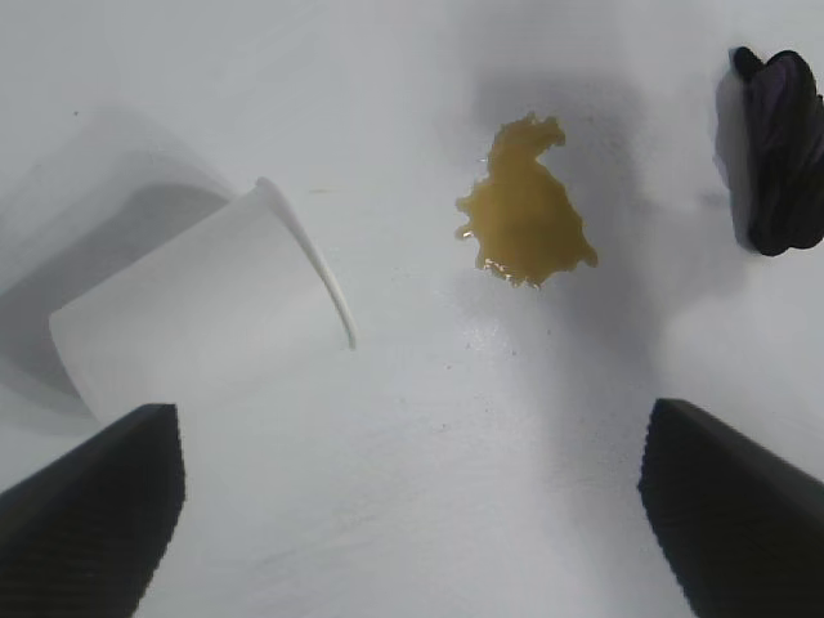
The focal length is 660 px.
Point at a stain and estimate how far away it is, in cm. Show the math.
Pixel: (524, 224)
Edge pixels: (497, 134), (537, 286)
Span in pixels = sqrt((537 - 497)^2 + (286 - 134)^2) = 157 px
True span ≈ 7.2 cm
Depth = focal length * true span / span in pixels = 660 * 7.2 / 157 = 30.3 cm
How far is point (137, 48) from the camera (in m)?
0.236
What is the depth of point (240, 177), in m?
0.251
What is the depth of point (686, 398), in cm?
34.6
